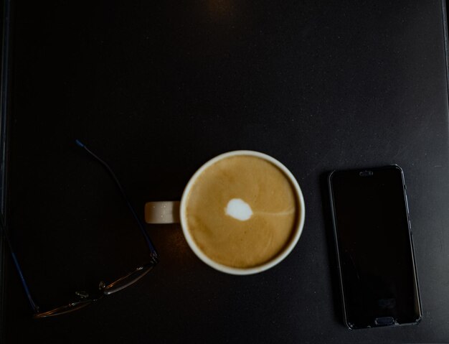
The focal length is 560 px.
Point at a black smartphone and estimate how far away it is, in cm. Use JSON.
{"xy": [374, 247], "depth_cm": 52.4}
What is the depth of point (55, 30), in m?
0.531
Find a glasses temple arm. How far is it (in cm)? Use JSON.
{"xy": [127, 200], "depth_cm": 51.6}
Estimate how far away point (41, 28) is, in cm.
53.0
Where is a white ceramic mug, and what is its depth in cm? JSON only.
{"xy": [181, 216], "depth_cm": 47.3}
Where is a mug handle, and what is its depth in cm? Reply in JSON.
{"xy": [162, 212], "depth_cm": 47.6}
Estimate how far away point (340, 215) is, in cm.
52.3
